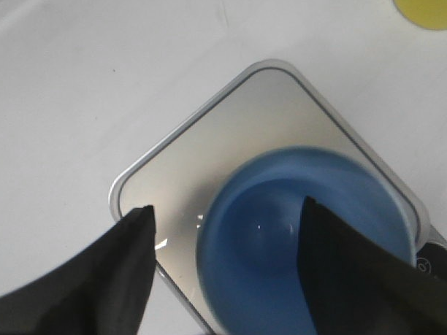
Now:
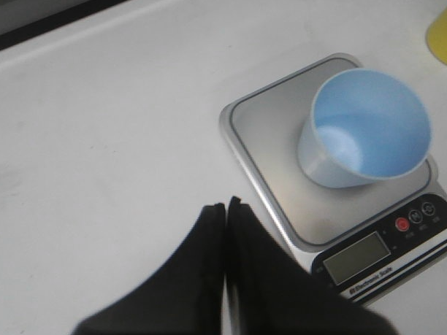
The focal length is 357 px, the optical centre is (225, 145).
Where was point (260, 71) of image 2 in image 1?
[163, 100]
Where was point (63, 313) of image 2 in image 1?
out of view
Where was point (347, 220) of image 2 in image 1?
hidden
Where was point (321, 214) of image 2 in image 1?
hidden
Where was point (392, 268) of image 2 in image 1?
out of view
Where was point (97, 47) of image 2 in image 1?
out of view
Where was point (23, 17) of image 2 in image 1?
out of view
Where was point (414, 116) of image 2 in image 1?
[383, 213]
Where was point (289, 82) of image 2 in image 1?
[196, 124]
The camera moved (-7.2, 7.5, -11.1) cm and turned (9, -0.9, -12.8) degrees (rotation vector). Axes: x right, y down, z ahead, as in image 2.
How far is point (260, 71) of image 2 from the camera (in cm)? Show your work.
Same point in image 1: (163, 100)
Lens distortion: small
Corrected for the turn = (163, 100) rotated by (-9, 0.9, 12.8) degrees = (174, 144)
Parallax in x = 174 - 260 = -86 px
Pixels from centre = 174 - 225 = -51 px
Depth = (focal length · move right - pixels from centre · move ahead) / parallax = (357 · (-7.2) - (-51) · (-11.1)) / (-86) = (-2570.4 - 566.1) / (-86) = -3136.5 / (-86) = 36.5 cm
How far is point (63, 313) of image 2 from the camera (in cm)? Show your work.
Same point in image 1: out of view, so can't triangulate
Estimated depth ≈ 29.1 cm
